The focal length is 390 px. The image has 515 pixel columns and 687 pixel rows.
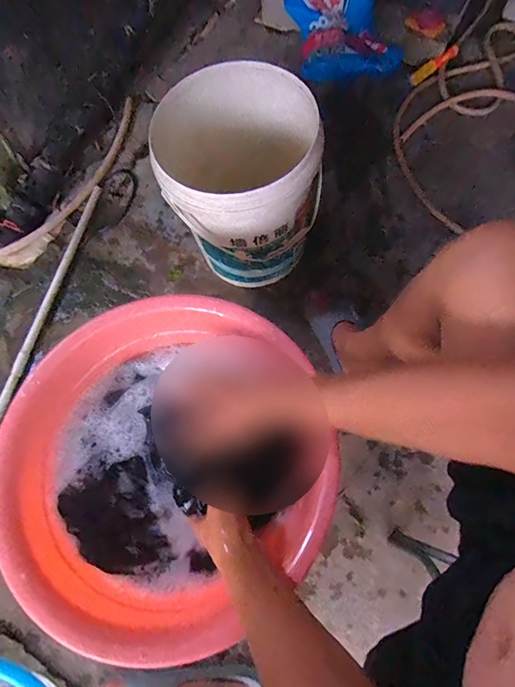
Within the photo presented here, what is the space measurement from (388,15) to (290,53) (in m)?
0.347

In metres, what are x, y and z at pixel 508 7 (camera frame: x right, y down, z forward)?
(0.879, -1.176, 1.364)

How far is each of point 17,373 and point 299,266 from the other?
0.715 m

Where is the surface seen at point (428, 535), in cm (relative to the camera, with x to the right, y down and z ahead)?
(32.4, 36.2, 73.6)

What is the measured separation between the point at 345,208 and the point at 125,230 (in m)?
0.602

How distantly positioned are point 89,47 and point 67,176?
1.090ft

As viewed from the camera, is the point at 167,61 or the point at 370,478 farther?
the point at 167,61

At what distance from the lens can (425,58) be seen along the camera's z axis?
1140 mm

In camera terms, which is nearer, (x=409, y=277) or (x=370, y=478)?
(x=370, y=478)

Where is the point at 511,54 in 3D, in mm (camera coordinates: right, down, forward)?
(800, -908, 1225)

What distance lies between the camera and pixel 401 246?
899mm

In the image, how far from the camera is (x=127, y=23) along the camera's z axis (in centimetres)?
108.3

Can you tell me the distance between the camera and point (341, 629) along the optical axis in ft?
2.283

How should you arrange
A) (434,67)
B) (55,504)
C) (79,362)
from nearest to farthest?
(55,504)
(79,362)
(434,67)

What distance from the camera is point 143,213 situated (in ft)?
3.497

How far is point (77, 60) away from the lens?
1021mm

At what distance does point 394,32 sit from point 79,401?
130.4 cm

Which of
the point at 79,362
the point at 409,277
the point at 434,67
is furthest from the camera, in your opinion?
the point at 434,67

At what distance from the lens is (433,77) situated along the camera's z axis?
1135 mm

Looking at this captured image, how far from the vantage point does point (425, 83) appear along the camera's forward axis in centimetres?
111.2

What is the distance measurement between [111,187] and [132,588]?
38.38 inches

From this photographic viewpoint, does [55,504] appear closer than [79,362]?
Yes

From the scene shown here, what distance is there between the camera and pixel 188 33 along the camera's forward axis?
1.216m
